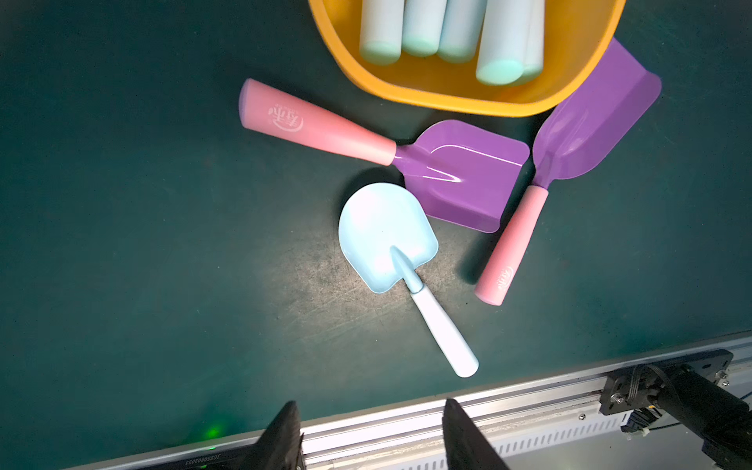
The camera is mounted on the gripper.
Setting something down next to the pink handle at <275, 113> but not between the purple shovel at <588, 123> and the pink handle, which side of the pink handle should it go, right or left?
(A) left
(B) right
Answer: A
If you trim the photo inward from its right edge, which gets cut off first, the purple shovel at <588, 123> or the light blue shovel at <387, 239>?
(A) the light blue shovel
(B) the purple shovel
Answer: B
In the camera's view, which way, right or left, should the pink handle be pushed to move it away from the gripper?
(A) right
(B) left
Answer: B
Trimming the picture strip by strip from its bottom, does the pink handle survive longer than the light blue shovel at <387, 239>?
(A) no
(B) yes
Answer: B
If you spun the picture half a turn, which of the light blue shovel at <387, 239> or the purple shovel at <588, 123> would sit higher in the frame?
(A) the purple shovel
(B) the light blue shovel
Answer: B
